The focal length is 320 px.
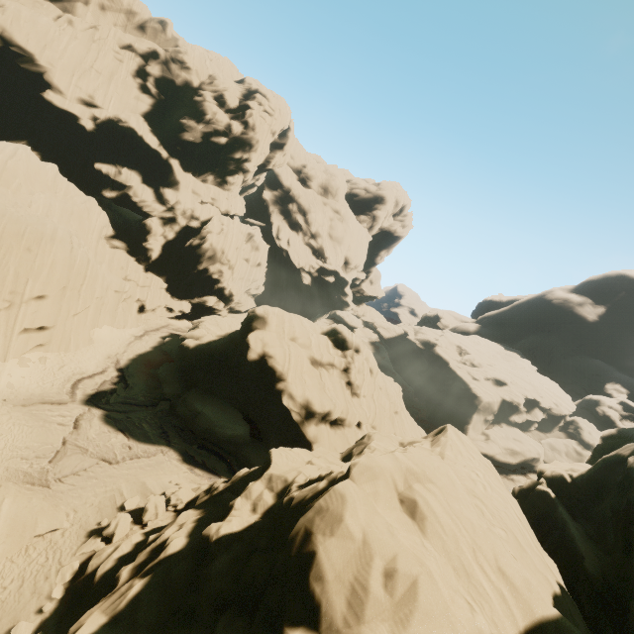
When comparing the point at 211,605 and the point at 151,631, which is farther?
the point at 151,631

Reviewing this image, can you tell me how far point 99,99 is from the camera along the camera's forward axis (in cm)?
4034

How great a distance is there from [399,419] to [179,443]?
22122mm

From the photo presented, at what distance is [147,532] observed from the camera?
14781mm

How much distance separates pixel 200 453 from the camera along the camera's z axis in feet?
78.1

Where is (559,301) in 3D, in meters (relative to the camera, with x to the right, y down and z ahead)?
(57.88, -3.67, 75.75)

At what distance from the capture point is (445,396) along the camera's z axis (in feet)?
166

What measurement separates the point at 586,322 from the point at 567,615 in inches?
3222

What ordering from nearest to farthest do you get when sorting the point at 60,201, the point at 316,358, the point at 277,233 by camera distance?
the point at 316,358, the point at 60,201, the point at 277,233

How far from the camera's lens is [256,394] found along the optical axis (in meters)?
28.4

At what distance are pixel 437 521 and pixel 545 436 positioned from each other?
51858 millimetres

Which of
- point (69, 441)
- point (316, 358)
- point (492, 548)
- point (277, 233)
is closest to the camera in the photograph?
point (492, 548)

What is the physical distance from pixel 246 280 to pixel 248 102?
27193 mm

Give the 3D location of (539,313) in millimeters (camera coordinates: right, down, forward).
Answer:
(54064, -843, 77062)

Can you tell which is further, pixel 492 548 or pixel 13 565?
pixel 13 565

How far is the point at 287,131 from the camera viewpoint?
5659cm

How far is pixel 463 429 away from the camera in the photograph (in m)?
45.8

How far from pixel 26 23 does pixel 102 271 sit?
30.5 m

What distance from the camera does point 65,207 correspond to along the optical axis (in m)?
34.1

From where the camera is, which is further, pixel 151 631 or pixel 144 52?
pixel 144 52

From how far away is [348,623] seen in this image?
7004 millimetres

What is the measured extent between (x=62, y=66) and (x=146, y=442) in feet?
148

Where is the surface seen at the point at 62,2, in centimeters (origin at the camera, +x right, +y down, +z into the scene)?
(-3407, -4217, 4250)
